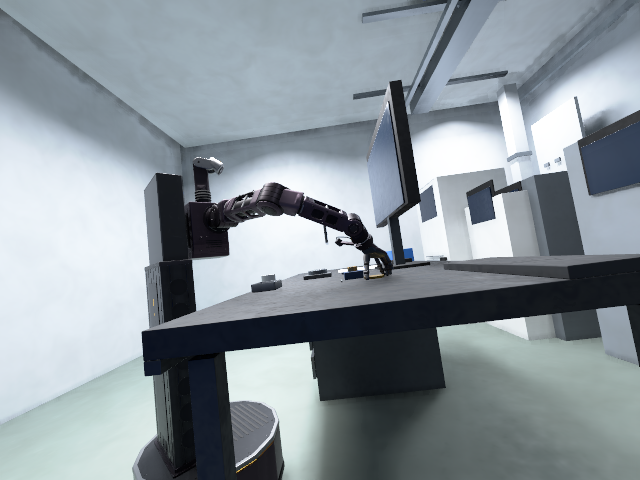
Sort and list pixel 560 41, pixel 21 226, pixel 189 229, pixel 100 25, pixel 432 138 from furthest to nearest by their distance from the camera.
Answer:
1. pixel 432 138
2. pixel 560 41
3. pixel 100 25
4. pixel 21 226
5. pixel 189 229

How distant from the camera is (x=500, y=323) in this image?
2.632 m

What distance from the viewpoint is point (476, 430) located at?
49.61 inches

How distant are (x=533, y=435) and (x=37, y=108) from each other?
4.277 m

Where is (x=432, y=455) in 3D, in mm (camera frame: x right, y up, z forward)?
(471, -901, 1142)

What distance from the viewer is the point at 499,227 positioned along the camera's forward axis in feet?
8.041

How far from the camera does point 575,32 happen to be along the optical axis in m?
3.304

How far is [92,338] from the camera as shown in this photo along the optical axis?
9.013ft

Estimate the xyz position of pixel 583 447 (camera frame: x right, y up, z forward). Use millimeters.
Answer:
(1045, -823, 1083)

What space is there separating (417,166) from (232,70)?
3.176m

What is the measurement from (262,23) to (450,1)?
1705 millimetres

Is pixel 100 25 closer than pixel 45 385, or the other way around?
pixel 45 385

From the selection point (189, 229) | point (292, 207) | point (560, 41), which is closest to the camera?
point (292, 207)

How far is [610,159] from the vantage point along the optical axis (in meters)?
1.633

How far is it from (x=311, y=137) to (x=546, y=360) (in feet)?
14.198

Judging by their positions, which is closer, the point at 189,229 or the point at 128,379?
the point at 189,229

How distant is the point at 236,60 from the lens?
10.056ft

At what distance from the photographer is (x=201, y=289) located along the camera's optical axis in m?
4.741

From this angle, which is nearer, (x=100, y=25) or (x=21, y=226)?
(x=21, y=226)

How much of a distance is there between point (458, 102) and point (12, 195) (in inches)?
224.62

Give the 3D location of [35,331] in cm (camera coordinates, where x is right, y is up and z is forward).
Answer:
(-234.2, -75.3, 224.8)

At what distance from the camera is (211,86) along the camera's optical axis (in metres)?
3.433

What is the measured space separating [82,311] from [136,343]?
85.2 centimetres
